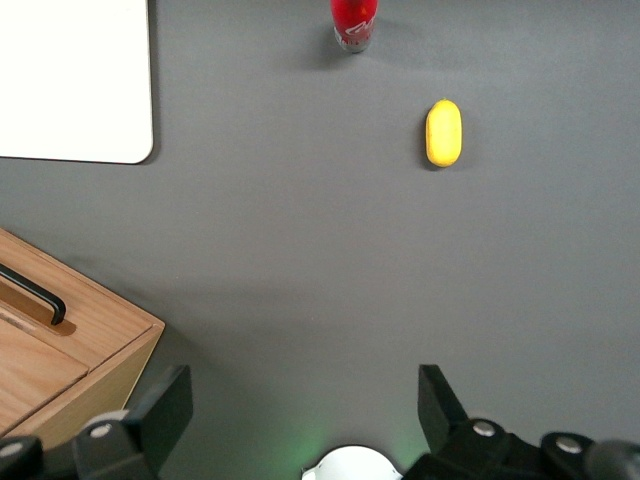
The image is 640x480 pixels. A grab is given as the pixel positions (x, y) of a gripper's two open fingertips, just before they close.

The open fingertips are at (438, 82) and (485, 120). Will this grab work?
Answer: No

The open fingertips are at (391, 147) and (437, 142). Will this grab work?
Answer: No

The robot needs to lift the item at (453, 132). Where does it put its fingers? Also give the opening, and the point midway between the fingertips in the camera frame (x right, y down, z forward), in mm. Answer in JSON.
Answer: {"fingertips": [[417, 136], [463, 133]], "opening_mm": 63, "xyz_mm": [159, -146, 528]}

